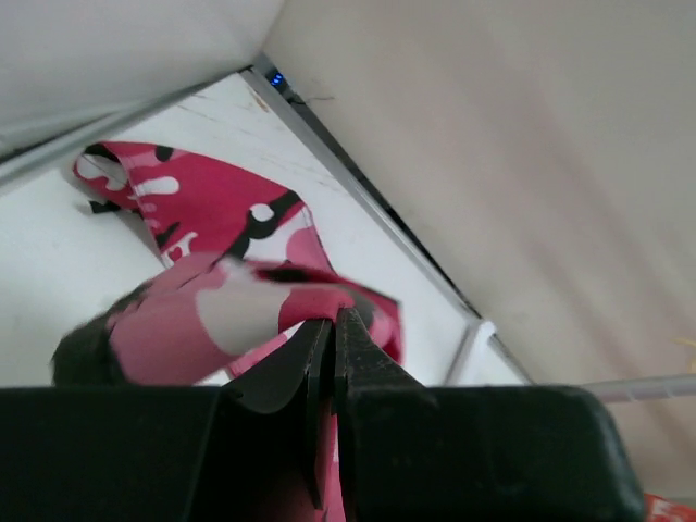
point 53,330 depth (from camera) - 37.5 centimeters
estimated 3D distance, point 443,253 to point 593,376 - 35.4 centimeters
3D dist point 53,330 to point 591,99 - 62.2 centimeters
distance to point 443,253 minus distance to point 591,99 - 24.5 centimeters
